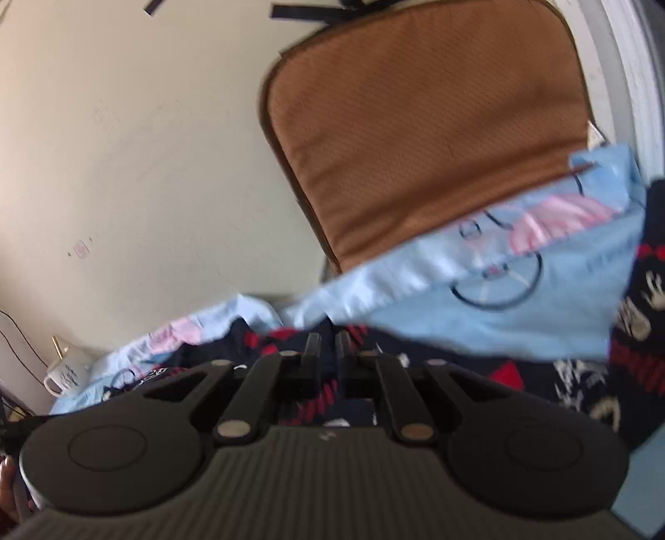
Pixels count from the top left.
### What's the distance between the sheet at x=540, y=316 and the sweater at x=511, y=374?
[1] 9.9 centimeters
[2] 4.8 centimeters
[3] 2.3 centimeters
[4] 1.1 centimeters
2

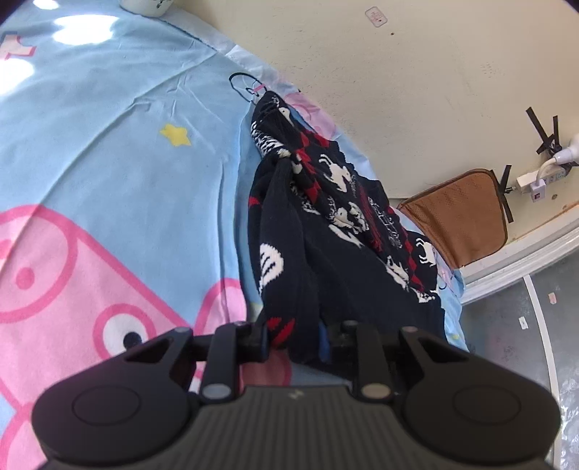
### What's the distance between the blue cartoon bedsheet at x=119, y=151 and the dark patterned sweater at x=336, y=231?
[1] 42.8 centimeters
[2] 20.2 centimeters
2

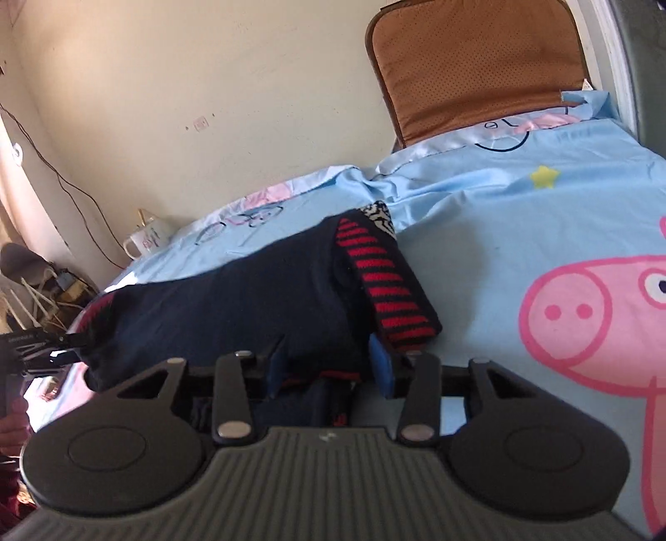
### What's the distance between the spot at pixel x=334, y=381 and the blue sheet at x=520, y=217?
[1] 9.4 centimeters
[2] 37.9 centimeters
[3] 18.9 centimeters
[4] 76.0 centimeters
3

